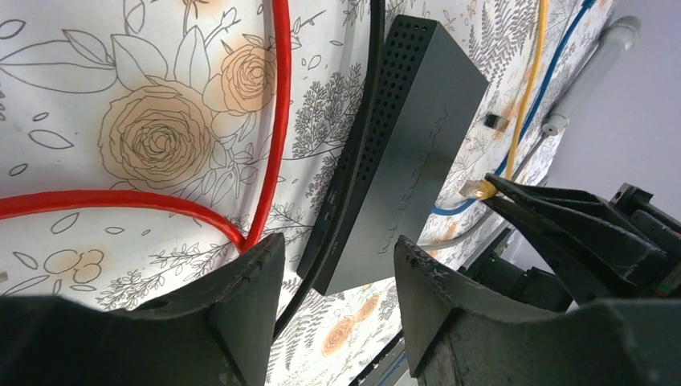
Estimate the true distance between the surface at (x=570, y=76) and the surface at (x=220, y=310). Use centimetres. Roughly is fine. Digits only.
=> 63
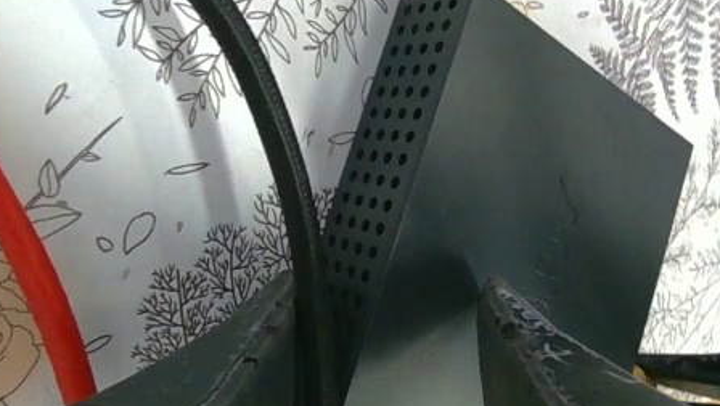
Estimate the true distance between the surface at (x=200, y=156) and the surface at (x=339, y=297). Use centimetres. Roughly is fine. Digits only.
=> 4
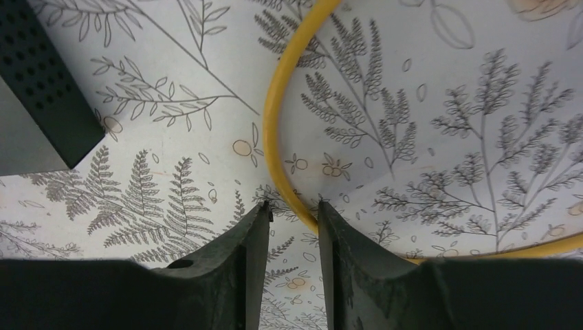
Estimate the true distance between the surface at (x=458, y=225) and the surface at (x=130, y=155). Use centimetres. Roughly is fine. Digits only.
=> 17
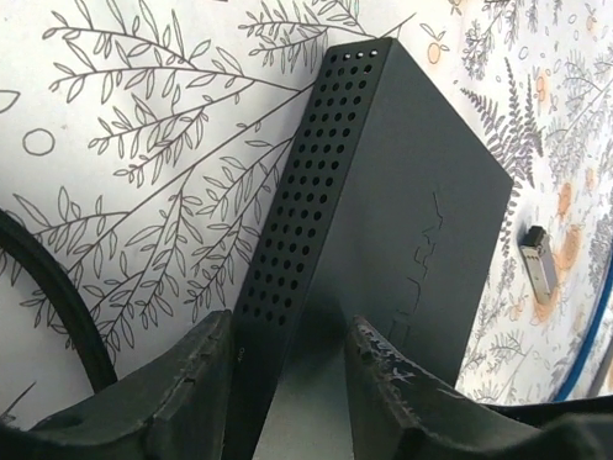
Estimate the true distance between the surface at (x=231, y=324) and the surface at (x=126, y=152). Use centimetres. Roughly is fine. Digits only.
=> 5
